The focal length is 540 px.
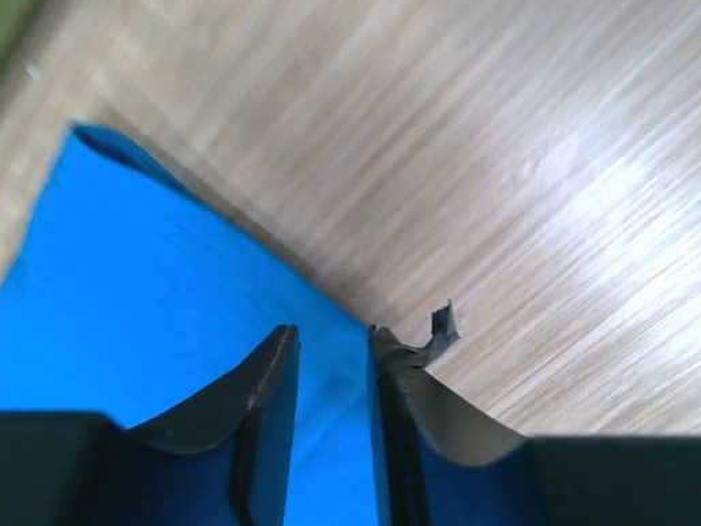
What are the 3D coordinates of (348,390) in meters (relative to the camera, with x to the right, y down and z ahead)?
(-0.001, 0.045, 0.188)

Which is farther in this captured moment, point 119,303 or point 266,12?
point 119,303

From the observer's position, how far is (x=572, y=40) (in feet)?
0.508

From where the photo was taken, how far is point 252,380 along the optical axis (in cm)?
9.9

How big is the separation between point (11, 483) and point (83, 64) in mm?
195

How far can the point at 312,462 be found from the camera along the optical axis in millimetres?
197

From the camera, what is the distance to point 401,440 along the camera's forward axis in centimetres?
8.4

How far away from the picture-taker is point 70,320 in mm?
209

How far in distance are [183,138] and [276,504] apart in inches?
5.12

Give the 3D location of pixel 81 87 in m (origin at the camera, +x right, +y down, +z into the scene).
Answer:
(-0.098, -0.064, 0.192)

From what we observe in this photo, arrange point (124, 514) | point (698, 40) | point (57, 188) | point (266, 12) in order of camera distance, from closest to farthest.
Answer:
point (124, 514), point (698, 40), point (266, 12), point (57, 188)

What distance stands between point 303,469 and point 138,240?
0.344ft

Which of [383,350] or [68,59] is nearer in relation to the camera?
[383,350]

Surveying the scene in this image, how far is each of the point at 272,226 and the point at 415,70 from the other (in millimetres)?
70

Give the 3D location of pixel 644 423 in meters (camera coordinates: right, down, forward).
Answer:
(0.094, 0.051, 0.170)

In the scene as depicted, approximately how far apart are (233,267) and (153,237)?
1.27 inches

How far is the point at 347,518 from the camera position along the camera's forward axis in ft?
0.653

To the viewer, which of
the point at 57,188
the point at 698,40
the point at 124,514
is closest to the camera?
the point at 124,514

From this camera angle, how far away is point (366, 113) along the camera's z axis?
0.172 m

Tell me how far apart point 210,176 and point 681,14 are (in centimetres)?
15.0

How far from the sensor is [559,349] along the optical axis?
172mm

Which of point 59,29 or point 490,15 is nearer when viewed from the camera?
point 490,15

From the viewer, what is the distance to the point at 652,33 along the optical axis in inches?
5.91
